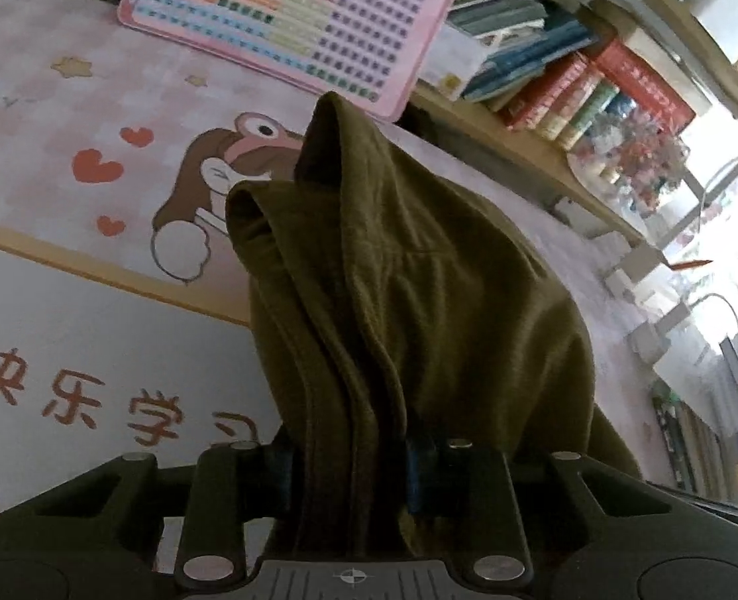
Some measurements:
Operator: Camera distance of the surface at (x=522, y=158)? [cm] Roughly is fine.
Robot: 58 cm.
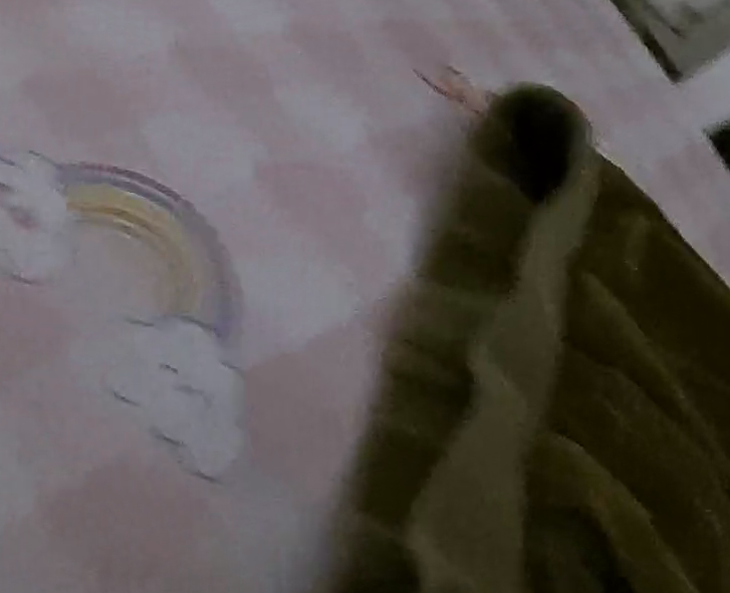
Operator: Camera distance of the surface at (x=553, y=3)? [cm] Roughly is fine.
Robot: 47 cm.
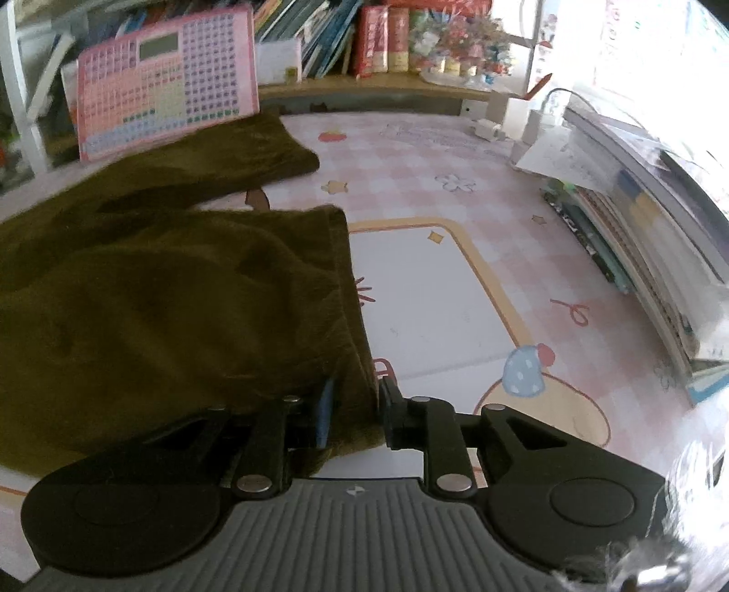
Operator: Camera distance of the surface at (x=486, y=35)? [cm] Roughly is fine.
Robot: 41 cm.
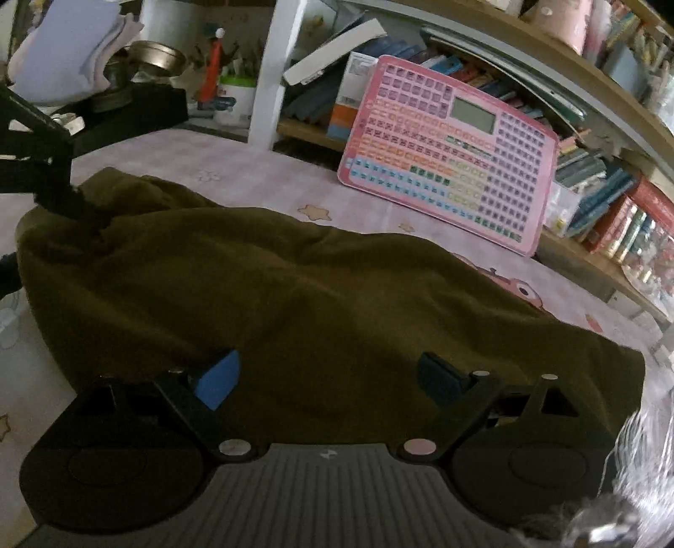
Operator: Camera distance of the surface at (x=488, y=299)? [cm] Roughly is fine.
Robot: 23 cm.
